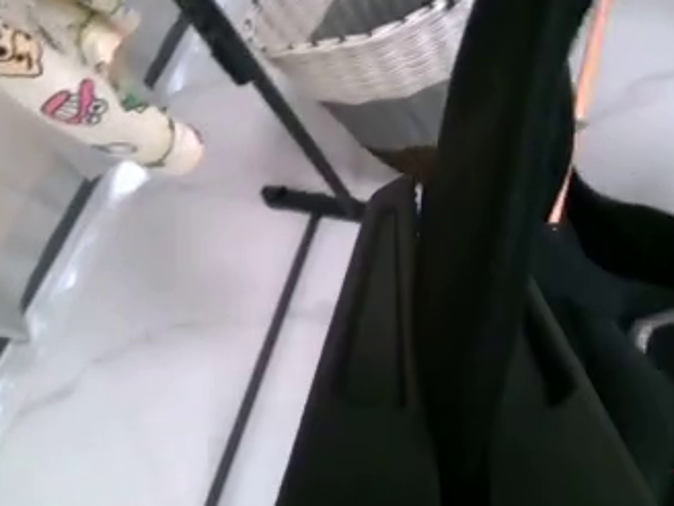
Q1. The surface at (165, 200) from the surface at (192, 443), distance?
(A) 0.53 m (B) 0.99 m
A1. A

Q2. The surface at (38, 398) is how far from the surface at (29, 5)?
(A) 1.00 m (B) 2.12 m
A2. A

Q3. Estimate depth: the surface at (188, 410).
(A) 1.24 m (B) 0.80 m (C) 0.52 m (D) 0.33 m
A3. A

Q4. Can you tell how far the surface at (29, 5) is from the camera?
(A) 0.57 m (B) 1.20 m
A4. A

